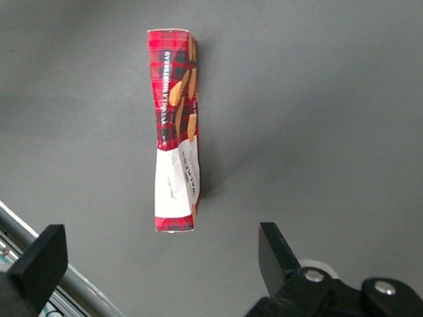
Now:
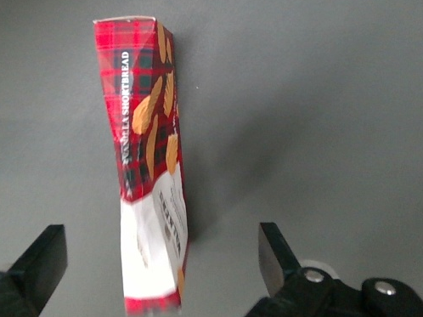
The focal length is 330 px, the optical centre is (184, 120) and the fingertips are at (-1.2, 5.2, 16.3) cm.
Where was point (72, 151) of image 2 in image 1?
[117, 123]
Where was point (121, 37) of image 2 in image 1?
[165, 42]
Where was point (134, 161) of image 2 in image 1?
[169, 123]
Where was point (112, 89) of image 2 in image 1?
[157, 75]
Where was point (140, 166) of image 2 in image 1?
[172, 128]
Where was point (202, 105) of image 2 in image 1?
[216, 95]
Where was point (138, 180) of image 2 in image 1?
[170, 136]
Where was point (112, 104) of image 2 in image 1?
[156, 84]
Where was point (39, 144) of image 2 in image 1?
[93, 117]
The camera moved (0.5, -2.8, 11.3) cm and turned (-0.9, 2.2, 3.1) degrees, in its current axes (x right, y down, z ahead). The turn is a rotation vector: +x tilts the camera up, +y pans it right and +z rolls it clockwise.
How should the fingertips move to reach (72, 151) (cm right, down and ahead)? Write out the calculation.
Match in image 1: (117, 123)
Lens distortion: small
Corrected for the turn = (117, 123) rotated by (0.9, -2.2, -3.1) degrees = (104, 122)
Disparity in x = 104 - 72 = 32 px
Pixels from centre = 104 - 184 = -80 px
Depth = (focal length × move right - pixels from centre × move ahead) / disparity = (330 × 0.5 - (-80) × 11.3) / 32 = (165 - (-904)) / 32 = 1069 / 32 = 33.4 cm
Right of the camera = (x - centre x) × depth / focal length = (72 - 184) × 33.4 / 330 = -11.3 cm
Down from the camera = (y - centre y) × depth / focal length = (151 - 120) × 33.4 / 330 = 3.1 cm
From the fingertips = (right, down, depth) - fingertips = (-11.3, 3.1, 33.4) - (-1.2, 5.2, 16.3) = (-10.1, -2.1, 17.1) cm
Between the fingers? no
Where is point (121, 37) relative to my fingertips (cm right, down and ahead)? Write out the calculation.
Match in image 1: (165, 42)
Lens distortion: small
Corrected for the turn = (165, 42) rotated by (0.9, -2.2, -3.1) degrees = (148, 38)
Disparity in x = 148 - 121 = 27 px
Pixels from centre = 148 - 184 = -36 px
Depth = (focal length × move right - pixels from centre × move ahead) / disparity = (330 × 0.5 - (-36) × 11.3) / 27 = (165 - (-406.8)) / 27 = 571.8 / 27 = 21.2 cm
Right of the camera = (x - centre x) × depth / focal length = (121 - 184) × 21.2 / 330 = -4.0 cm
Down from the camera = (y - centre y) × depth / focal length = (37 - 120) × 21.2 / 330 = -5.3 cm
From the fingertips = (right, down, depth) - fingertips = (-4.0, -5.3, 21.2) - (-1.2, 5.2, 16.3) = (-2.8, -10.5, 4.9) cm
Between the fingers? no
